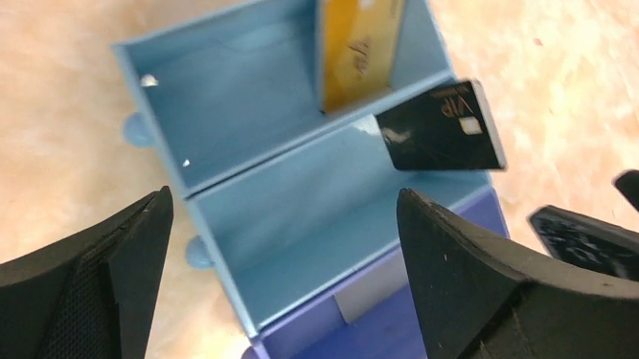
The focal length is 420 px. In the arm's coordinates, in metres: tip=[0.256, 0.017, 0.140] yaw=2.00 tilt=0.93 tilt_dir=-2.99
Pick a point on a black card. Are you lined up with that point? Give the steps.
Black card: pixel (443, 127)
Spot straight below the gripper: (217, 178)
Gap right in the image ≈ 0.123 m
Gap up in the image ≈ 0.032 m
Image right, in the arm's axes = (cos(yaw), sin(yaw)) = (cos(2.00), sin(2.00)) = (-0.416, 0.909)
Image up, in the arm's axes = (-sin(yaw), cos(yaw)) = (-0.909, -0.416)
Move = gap right × image right + gap up × image up = 0.123 × (-0.416, 0.909) + 0.032 × (-0.909, -0.416) = (-0.080, 0.098) m
Target = tip + move = (0.256, 0.017) + (-0.080, 0.098) = (0.176, 0.115) m
Length of the move = √((-0.080)² + 0.098²) = 0.127 m
Lined up (within 0.02 m)? 0.127 ≥ 0.02, so no
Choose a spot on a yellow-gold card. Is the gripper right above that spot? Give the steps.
Yellow-gold card: pixel (359, 34)
Spot straight below the gripper: (217, 178)
Gap right in the image ≈ 0.074 m
Gap up in the image ≈ 0.086 m
Image right, in the arm's axes = (cos(yaw), sin(yaw)) = (cos(2.00), sin(2.00)) = (-0.416, 0.909)
Image up, in the arm's axes = (-sin(yaw), cos(yaw)) = (-0.909, -0.416)
Move = gap right × image right + gap up × image up = 0.074 × (-0.416, 0.909) + 0.086 × (-0.909, -0.416) = (-0.109, 0.031) m
Target = tip + move = (0.256, 0.017) + (-0.109, 0.031) = (0.147, 0.048) m
Length of the move = √((-0.109)² + 0.031²) = 0.113 m
Lined up (within 0.02 m)? 0.113 ≥ 0.02, so no
